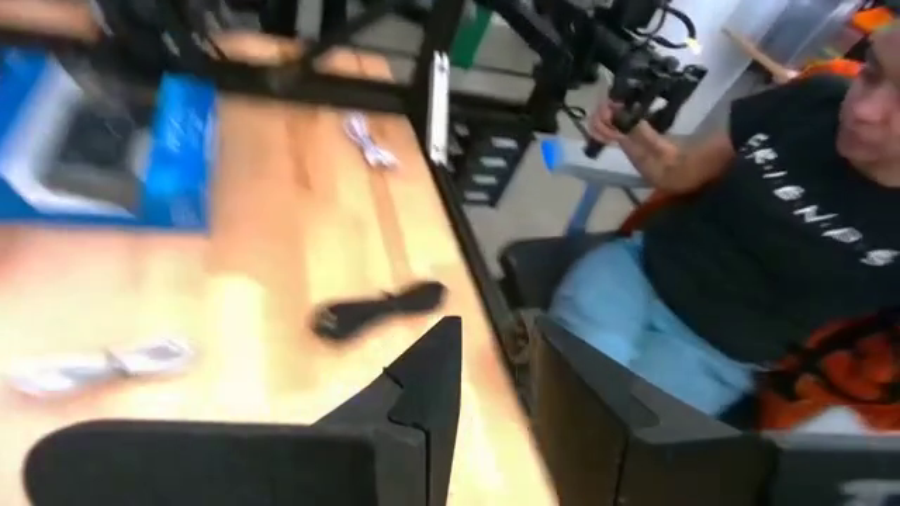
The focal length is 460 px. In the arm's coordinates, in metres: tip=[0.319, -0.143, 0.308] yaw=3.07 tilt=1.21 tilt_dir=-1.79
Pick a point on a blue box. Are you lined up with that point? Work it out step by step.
Blue box: at (135, 184)
Going straight down, the gripper lands: below the picture
Gap right in the picture: about -0.235 m
Gap up in the picture: about 0.287 m
Picture right, in the arm's axes = (cos(yaw), sin(yaw)) = (cos(3.07), sin(3.07)) = (-0.997, 0.072)
Picture up, in the arm's axes = (-sin(yaw), cos(yaw)) = (-0.072, -0.997)
Move = gap right * picture right + gap up * picture up = -0.235 * (-0.997, 0.072) + 0.287 * (-0.072, -0.997) = (0.214, -0.303) m
Target = tip + move = (0.319, -0.143) + (0.214, -0.303) = (0.533, -0.446) m
Length of the move = sqrt(0.214^2 + (-0.303)^2) = 0.371 m
Lined up (within 0.02 m)? 0.371 >= 0.02, so no
